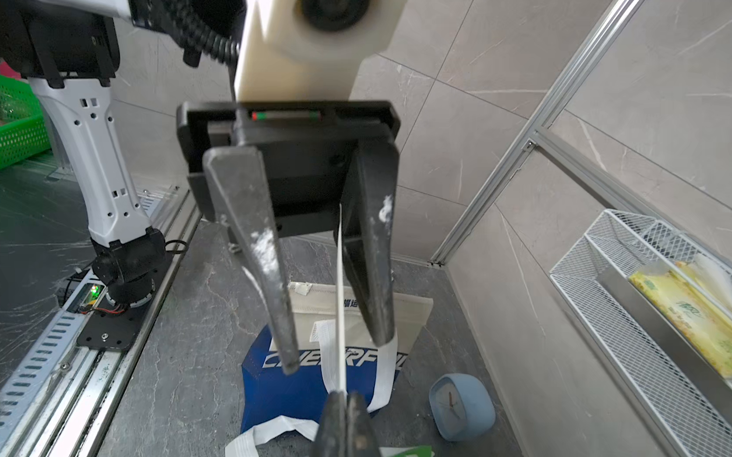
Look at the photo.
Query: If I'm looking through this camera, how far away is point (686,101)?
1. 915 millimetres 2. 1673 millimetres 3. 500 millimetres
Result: 3. 500 millimetres
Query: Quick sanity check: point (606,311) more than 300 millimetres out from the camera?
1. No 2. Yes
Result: 2. Yes
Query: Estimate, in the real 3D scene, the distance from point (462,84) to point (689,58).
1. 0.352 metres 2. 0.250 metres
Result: 1. 0.352 metres
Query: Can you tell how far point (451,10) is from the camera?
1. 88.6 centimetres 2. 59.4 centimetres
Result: 2. 59.4 centimetres
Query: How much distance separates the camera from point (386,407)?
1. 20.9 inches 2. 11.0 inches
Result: 1. 20.9 inches
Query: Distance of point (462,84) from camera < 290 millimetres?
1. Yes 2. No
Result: 2. No
